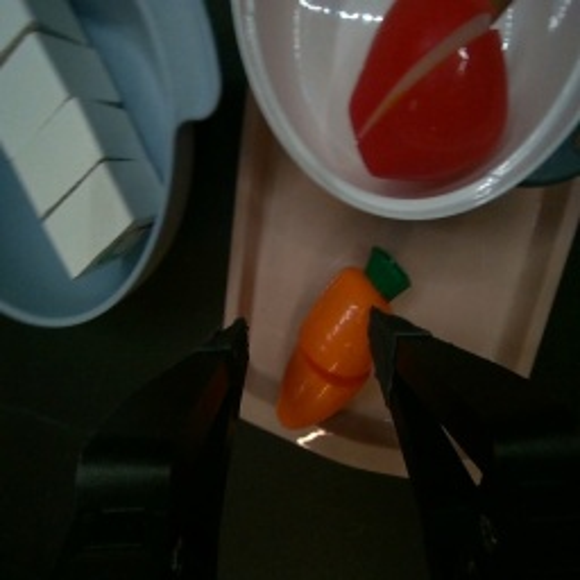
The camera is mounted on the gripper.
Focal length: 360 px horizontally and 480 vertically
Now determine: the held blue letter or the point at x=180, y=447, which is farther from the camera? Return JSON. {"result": null}
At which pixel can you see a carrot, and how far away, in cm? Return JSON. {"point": [336, 359], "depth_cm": 16}
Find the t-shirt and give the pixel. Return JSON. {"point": null}
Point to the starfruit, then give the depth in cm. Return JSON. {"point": null, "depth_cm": null}
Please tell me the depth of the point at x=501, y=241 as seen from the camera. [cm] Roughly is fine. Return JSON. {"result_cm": 17}
